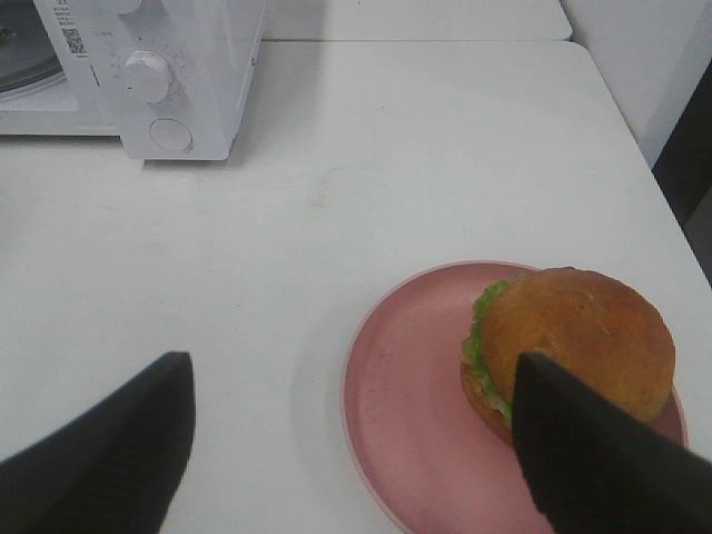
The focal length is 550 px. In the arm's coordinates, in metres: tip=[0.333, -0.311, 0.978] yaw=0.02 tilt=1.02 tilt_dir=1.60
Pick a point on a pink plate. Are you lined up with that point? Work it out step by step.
Pink plate: at (411, 389)
Spot straight below the gripper: below the picture
Gap right in the picture: about 0.041 m
Gap up in the picture: about 0.104 m
Picture right, in the arm's axes = (cos(yaw), sin(yaw)) = (cos(0.02), sin(0.02)) = (1.000, 0.020)
Picture up, in the arm's axes = (-sin(yaw), cos(yaw)) = (-0.020, 1.000)
Move = gap right * picture right + gap up * picture up = 0.041 * (1.000, 0.020) + 0.104 * (-0.020, 1.000) = (0.039, 0.105) m
New position = tip + move = (0.333, -0.311) + (0.039, 0.105) = (0.372, -0.206) m
Length of the move = sqrt(0.039^2 + 0.105^2) = 0.112 m
Lined up (within 0.02 m)? 0.112 >= 0.02, so no
